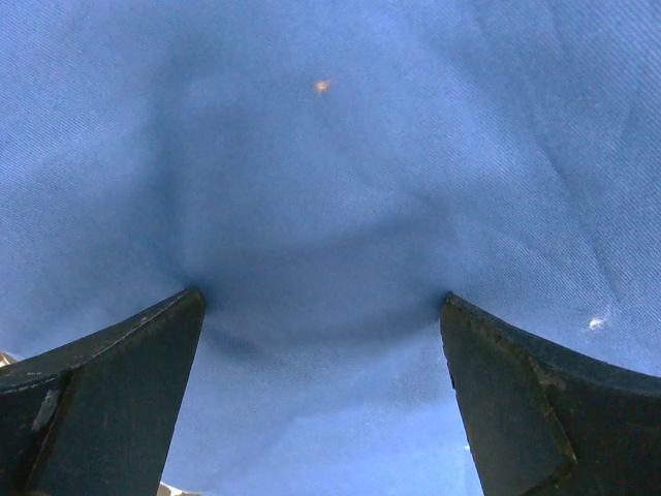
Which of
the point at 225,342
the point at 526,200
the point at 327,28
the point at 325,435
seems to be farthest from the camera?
the point at 325,435

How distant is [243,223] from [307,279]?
2.9 cm

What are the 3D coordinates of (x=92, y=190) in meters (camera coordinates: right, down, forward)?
(-0.075, -0.019, 0.130)

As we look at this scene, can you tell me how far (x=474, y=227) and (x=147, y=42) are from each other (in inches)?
4.32

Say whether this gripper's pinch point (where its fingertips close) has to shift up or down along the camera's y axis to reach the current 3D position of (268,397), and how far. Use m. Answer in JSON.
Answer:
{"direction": "down", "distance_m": 0.043}

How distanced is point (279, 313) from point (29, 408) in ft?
0.297

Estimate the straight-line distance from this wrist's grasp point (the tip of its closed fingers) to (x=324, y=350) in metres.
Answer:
0.021

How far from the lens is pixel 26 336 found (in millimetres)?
161

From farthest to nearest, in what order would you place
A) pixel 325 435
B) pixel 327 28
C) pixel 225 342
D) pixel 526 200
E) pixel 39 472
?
1. pixel 325 435
2. pixel 225 342
3. pixel 526 200
4. pixel 327 28
5. pixel 39 472

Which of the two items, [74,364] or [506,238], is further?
[506,238]

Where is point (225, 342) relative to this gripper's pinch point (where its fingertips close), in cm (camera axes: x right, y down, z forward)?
(-3.6, 1.7, 0.8)

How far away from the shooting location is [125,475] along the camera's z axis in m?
0.095

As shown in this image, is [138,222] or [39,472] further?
[138,222]

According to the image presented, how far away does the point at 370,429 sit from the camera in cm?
17.9

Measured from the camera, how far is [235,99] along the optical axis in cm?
11.4

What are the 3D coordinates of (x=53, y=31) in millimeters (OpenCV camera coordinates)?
(-73, -59, 107)

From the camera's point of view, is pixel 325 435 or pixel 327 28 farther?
pixel 325 435

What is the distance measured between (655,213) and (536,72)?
0.187 ft

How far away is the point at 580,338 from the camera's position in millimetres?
146

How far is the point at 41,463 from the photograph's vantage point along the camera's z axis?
0.068 meters

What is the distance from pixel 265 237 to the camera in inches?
5.25

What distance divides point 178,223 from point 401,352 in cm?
9.5

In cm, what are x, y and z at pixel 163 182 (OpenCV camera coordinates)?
(-5.0, -2.2, 12.8)

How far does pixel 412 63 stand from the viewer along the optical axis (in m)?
0.108

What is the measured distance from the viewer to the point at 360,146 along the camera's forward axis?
119 millimetres

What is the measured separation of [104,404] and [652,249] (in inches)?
6.20

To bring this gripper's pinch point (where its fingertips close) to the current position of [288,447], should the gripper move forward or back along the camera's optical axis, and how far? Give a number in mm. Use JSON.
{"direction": "forward", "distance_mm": 37}
